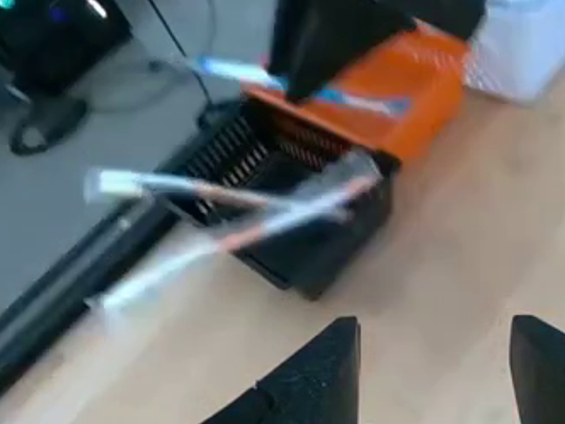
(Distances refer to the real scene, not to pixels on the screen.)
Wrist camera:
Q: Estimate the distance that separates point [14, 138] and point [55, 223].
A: 22.1 in
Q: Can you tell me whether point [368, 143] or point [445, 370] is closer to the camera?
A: point [445, 370]
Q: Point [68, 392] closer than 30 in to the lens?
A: yep
